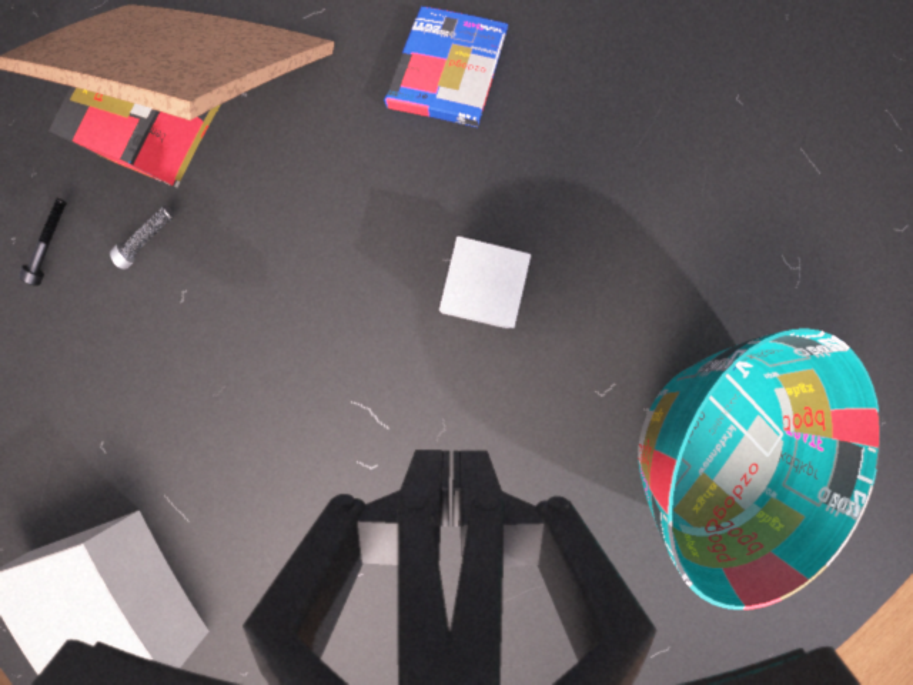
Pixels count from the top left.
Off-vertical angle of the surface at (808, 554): 9 degrees
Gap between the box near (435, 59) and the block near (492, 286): 5 centimeters
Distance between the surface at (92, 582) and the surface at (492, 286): 21 centimeters
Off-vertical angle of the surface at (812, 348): 11 degrees
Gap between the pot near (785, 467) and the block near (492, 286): 6 centimeters
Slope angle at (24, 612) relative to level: 0 degrees
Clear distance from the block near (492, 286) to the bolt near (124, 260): 13 centimeters
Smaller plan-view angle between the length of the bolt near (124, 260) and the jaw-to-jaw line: 35 degrees
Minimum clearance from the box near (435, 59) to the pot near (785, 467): 13 centimeters
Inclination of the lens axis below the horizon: 88 degrees
